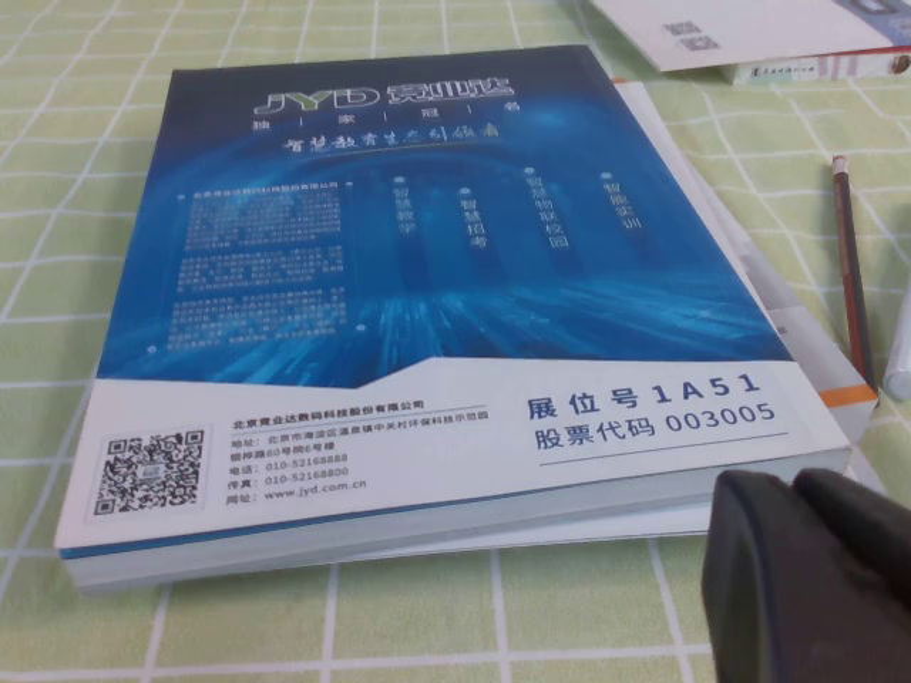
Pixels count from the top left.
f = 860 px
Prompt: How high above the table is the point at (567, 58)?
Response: 4.4 cm

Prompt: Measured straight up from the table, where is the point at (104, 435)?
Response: 3.7 cm

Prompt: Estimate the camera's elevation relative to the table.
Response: 21.6 cm

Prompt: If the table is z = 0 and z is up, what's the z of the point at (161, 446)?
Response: 3.7 cm

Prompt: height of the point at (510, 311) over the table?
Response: 4.0 cm

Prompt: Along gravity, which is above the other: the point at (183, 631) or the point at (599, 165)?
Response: the point at (599, 165)

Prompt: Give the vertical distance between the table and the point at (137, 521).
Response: 3.4 cm

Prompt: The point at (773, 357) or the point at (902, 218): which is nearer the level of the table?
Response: the point at (902, 218)

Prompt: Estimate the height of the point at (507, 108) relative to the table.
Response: 4.3 cm

